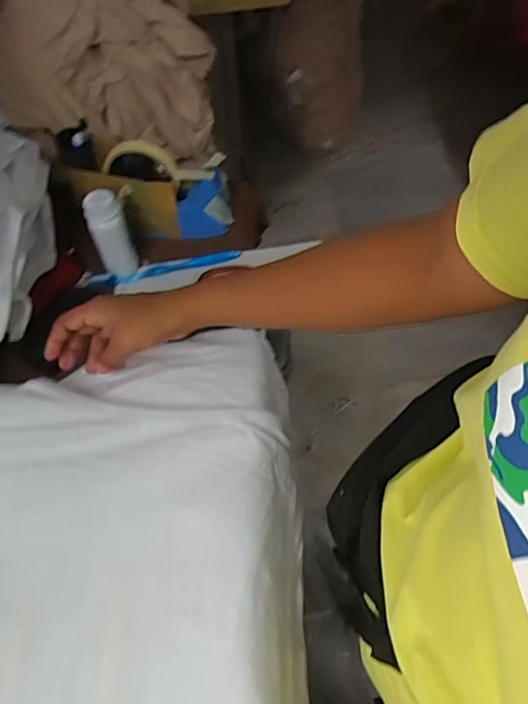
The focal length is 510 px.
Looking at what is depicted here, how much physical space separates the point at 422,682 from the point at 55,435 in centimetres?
35.0

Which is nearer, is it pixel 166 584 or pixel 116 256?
pixel 166 584

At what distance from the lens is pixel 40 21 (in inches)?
24.05

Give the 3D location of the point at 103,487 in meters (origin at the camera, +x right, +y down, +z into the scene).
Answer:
(-0.146, 0.123, 0.453)

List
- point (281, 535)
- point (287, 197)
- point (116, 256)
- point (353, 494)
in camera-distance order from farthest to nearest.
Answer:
1. point (287, 197)
2. point (116, 256)
3. point (281, 535)
4. point (353, 494)

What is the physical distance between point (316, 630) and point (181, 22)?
3.065 feet

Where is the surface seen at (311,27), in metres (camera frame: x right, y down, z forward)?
(0.133, -0.923, 1.538)

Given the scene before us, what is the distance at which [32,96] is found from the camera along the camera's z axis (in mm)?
613

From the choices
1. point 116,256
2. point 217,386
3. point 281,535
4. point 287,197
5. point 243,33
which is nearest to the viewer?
point 281,535

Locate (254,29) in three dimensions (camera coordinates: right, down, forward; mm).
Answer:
(-28, -879, 1472)

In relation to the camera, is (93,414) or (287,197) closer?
(93,414)

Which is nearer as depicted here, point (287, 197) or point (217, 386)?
point (217, 386)

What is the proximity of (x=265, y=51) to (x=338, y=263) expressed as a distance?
143.5cm

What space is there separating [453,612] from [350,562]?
0.094 meters

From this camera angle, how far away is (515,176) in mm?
288

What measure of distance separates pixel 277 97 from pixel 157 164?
144.9 cm

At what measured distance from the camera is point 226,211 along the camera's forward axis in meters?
0.650

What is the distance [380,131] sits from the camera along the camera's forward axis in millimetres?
1960

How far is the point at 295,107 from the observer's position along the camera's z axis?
195.8 centimetres

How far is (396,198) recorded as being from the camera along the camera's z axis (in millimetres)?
1774

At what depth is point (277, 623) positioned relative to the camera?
416 millimetres

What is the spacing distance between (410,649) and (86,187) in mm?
563

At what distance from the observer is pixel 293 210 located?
5.807 ft
